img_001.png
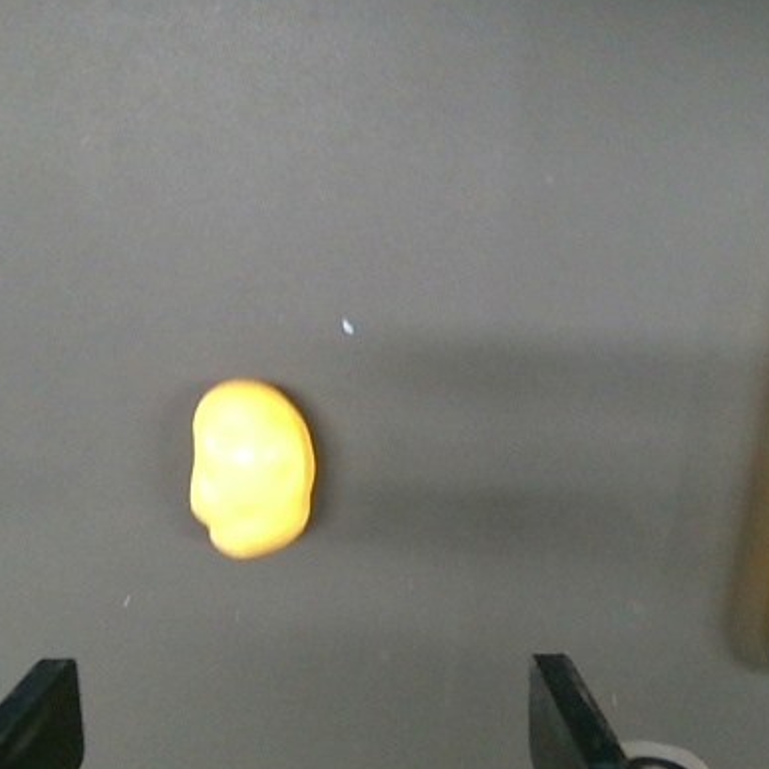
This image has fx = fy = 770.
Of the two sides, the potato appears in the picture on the left.
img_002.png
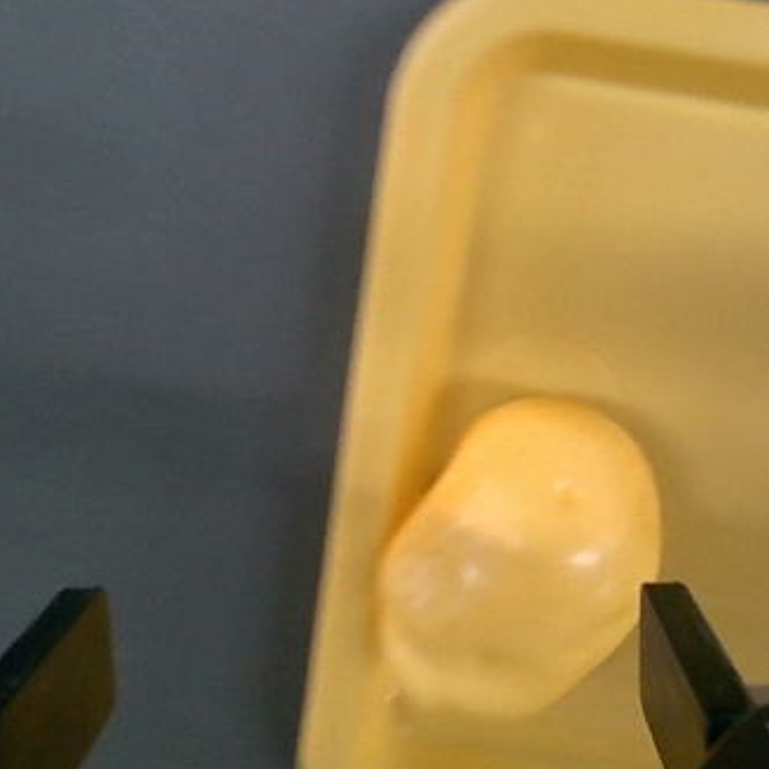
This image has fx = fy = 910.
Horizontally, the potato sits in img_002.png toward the right.
